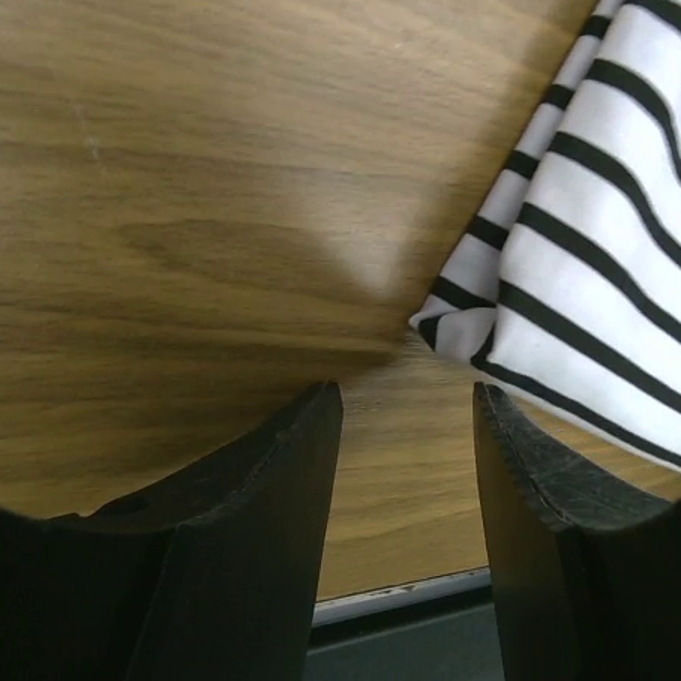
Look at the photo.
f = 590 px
the striped cloth @ (x=680, y=249) lateral side vs the fingertips	right
the striped cloth @ (x=680, y=249) forward offset from the gripper tips along the tool axis	43 millimeters
